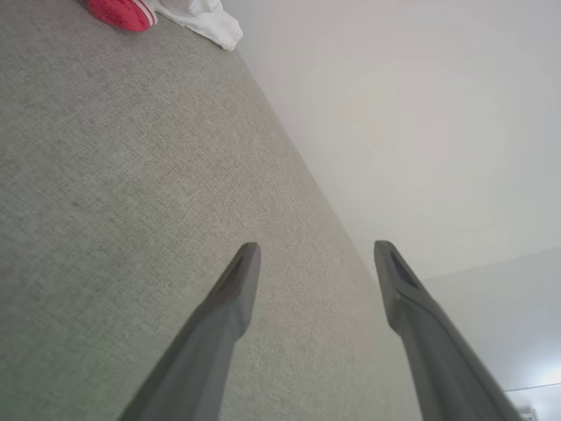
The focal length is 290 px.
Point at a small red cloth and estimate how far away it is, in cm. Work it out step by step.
Location: (136, 18)
Edge pixels: (93, 15), (154, 15)
Span in the image = 154 - 93 = 61 px
True span ~ 3.8 cm
Distance from the camera = focal length * true span / span in the image = 290 * 3.8 / 61 = 18.1 cm
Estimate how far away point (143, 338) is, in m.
0.137
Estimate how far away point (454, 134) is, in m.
0.562
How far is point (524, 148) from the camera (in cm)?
56.1
